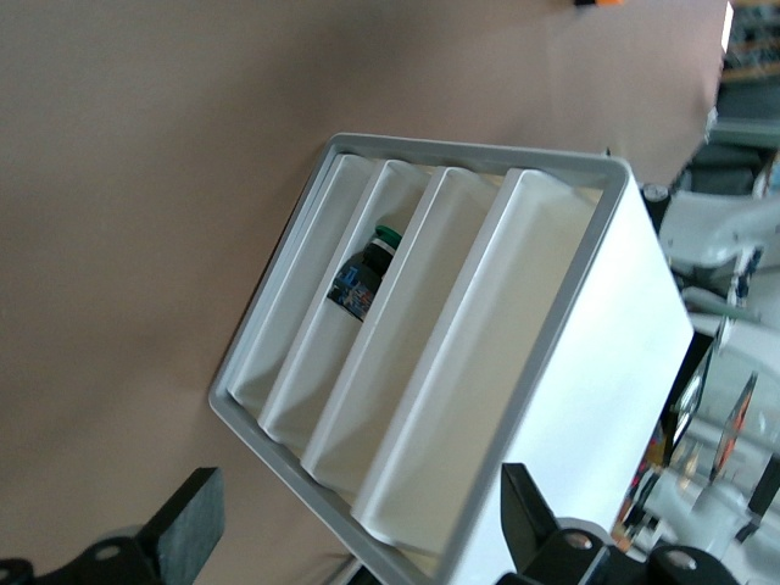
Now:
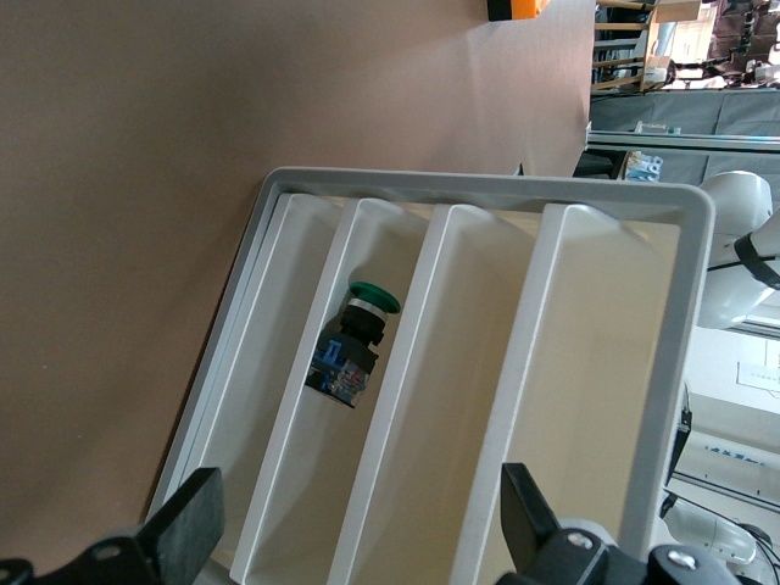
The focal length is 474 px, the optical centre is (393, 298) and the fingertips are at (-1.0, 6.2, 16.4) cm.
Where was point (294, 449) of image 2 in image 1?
[314, 344]
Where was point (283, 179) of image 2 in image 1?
[341, 143]
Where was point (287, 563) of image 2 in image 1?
[298, 431]
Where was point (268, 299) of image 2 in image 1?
[318, 234]
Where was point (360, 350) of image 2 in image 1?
[371, 276]
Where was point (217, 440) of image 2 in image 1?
[267, 335]
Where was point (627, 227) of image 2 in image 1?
[579, 192]
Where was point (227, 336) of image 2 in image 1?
[283, 259]
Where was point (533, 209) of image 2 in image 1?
[508, 173]
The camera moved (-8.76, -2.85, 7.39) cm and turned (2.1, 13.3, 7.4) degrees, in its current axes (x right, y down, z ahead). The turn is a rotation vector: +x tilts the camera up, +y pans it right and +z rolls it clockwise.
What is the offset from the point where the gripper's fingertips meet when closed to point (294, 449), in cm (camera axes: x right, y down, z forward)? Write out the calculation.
In image 1: (314, 344)
Lens distortion: small
Without the rotation = (314, 344) rotated by (-2.1, -13.3, -7.4) degrees = (202, 383)
Parallax in x = 202 - 294 = -92 px
Pixels from centre = 202 - 393 = -191 px
Depth = (focal length * move right - pixels from centre * move ahead) / parallax = (474 * (-8.76) - (-191) * 7.39) / (-92) = (-4152.24 - (-1411.49)) / (-92) = -2740.75 / (-92) = 29.8 cm
Right of the camera = (x - centre x) * depth / focal length = (294 - 393) * 29.8 / 474 = -6.2 cm
Down from the camera = (y - centre y) * depth / focal length = (449 - 298) * 29.8 / 474 = 9.5 cm
From the fingertips = (right, down, depth) - fingertips = (-6.2, 9.5, 29.8) - (-1.0, 6.2, 16.4) = (-5.2, 3.3, 13.4) cm
Would the fingertips close on that exact spot? no
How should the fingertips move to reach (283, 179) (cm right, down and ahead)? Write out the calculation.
In image 1: (341, 143)
Lens distortion: small
Without the rotation = (341, 143) rotated by (-2.1, -13.3, -7.4) degrees = (206, 169)
Parallax in x = 206 - 283 = -77 px
Pixels from centre = 206 - 393 = -187 px
Depth = (focal length * move right - pixels from centre * move ahead) / parallax = (474 * (-8.76) - (-187) * 7.39) / (-77) = (-4152.24 - (-1381.93)) / (-77) = -2770.31 / (-77) = 36.0 cm
Right of the camera = (x - centre x) * depth / focal length = (283 - 393) * 36.0 / 474 = -8.4 cm
Down from the camera = (y - centre y) * depth / focal length = (179 - 298) * 36.0 / 474 = -9.0 cm
From the fingertips = (right, down, depth) - fingertips = (-8.4, -9.0, 36.0) - (-1.0, 6.2, 16.4) = (-7.4, -15.2, 19.6) cm
Would the fingertips close on that exact spot? no
